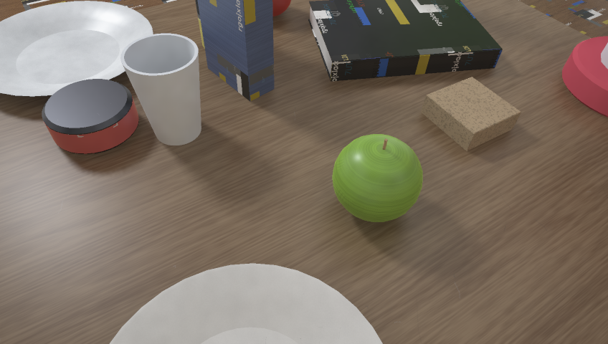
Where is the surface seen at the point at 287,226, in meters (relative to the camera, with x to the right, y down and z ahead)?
(-0.015, 0.048, 0.381)

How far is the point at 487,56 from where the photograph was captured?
1.776ft

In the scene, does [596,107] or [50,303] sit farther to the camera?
[596,107]

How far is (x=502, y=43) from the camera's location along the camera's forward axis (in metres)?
0.599

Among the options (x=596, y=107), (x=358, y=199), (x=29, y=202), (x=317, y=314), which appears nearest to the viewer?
(x=317, y=314)

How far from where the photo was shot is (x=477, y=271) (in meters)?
0.358

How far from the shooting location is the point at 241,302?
0.321m

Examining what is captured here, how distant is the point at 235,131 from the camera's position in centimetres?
46.1

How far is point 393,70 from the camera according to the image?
531 mm

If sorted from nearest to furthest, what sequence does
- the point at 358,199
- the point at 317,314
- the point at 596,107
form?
the point at 317,314 < the point at 358,199 < the point at 596,107

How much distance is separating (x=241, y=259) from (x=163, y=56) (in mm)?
215

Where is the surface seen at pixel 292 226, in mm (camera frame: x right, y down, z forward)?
(-10, 48, 381)

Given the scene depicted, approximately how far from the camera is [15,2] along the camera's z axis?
181.9cm

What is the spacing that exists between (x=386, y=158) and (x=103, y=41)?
420 millimetres

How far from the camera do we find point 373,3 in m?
0.604

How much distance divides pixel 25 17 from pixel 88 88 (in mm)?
219

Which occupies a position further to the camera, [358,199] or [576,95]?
[576,95]

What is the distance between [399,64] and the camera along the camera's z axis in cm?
52.5

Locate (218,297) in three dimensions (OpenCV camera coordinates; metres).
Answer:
(-0.063, 0.093, 0.320)

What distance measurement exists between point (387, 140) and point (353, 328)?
150 mm

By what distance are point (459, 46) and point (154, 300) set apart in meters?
0.452

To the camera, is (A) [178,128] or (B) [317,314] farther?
(A) [178,128]

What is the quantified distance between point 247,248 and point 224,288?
0.049m
